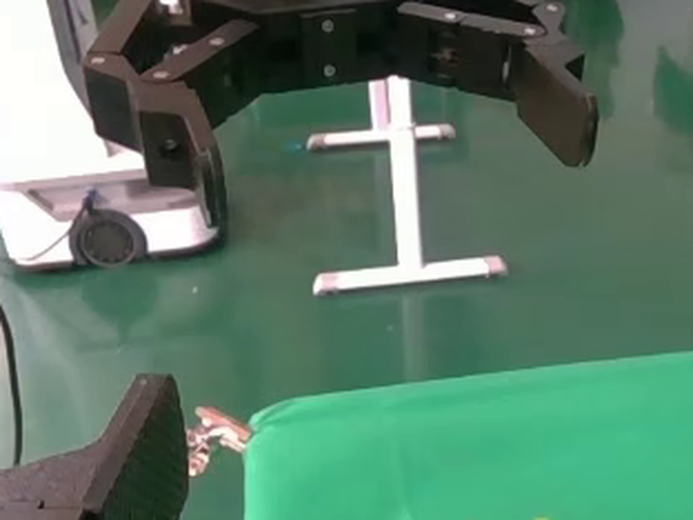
The range from the camera to pixel 465,507 is 0.794 meters.
The camera's distance to pixel 129,490 comes out to 0.123 meters.
Measured from the camera, pixel 654,467 is 0.820 meters away.
From the lens, pixel 163,498 is about 0.135 meters away.
The vector from pixel 163,498 to pixel 465,507 has a length of 0.694 meters.
Between pixel 129,490 and pixel 654,467, the distance is 0.773 meters.
